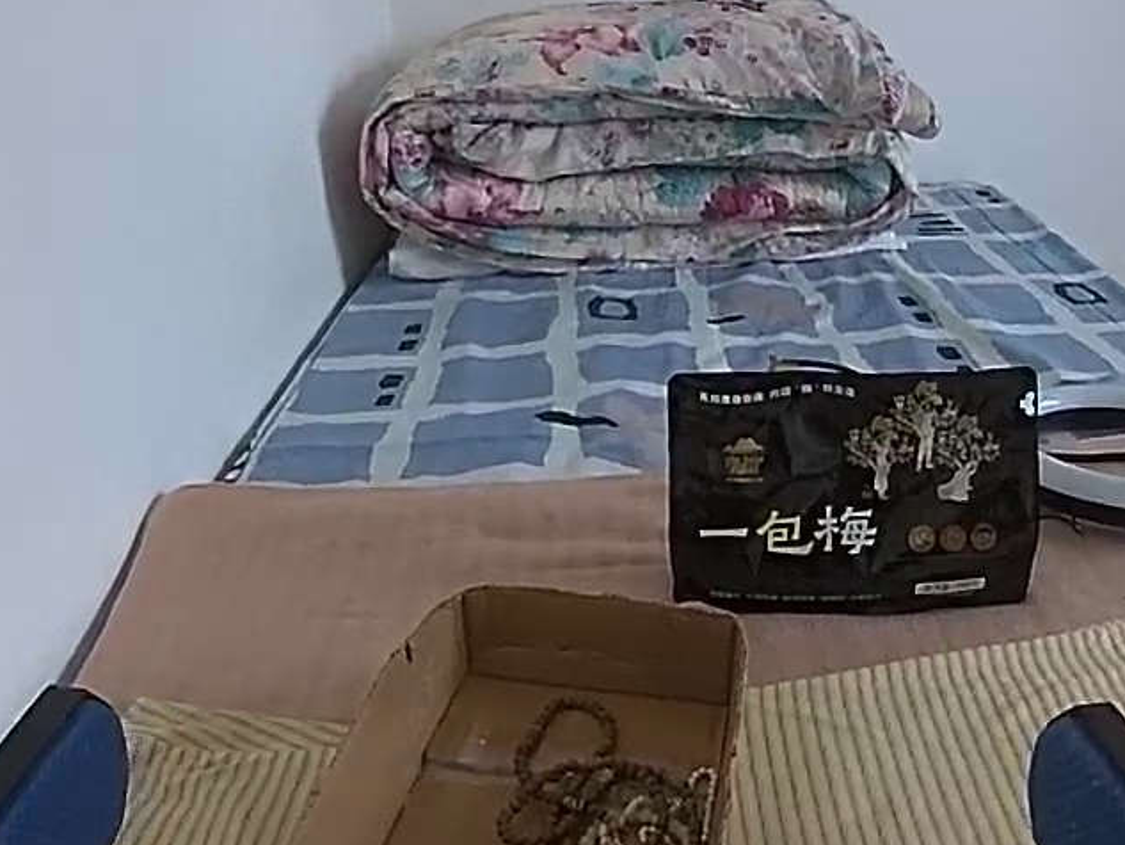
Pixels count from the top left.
4 inches of clearance, enough for the black printed bag? Yes or no?
no

Guess how far the black printed bag is from the lens.
Looks like 26.2 inches.

i need the depth for the cardboard box at [420, 783]
Maybe 21.4 inches.

